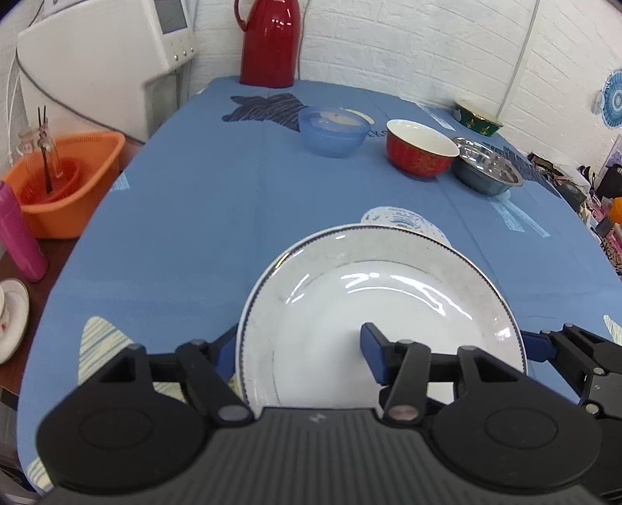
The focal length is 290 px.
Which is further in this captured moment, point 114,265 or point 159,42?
point 159,42

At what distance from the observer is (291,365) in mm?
141

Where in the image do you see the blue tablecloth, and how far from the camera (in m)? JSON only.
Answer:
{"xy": [175, 233], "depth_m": 0.236}

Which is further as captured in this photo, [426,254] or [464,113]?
[464,113]

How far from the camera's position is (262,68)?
54.8 cm

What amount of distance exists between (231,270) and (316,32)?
696mm

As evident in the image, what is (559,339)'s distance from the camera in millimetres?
133

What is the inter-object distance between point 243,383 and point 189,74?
818 millimetres

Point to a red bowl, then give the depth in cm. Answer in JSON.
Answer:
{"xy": [420, 153], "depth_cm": 33.1}

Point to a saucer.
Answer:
(13,318)

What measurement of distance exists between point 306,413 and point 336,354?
0.10 metres

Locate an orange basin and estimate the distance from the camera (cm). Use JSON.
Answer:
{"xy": [81, 204], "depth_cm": 36.7}

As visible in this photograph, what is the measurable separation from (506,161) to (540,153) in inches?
29.90

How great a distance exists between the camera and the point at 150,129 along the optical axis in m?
0.53

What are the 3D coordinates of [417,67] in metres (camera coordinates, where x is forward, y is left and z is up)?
(0.661, -0.273, 0.542)

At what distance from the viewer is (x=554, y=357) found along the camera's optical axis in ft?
0.44

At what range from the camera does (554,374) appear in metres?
0.20

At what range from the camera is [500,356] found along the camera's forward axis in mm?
154

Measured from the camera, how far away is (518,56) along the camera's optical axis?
0.59 meters

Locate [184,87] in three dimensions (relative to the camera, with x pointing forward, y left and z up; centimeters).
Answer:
(64.0, 38.3, 47.5)

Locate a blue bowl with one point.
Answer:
[334,132]

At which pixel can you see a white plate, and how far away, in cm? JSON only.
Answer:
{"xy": [388, 295], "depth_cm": 17.6}

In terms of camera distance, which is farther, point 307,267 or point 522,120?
point 522,120
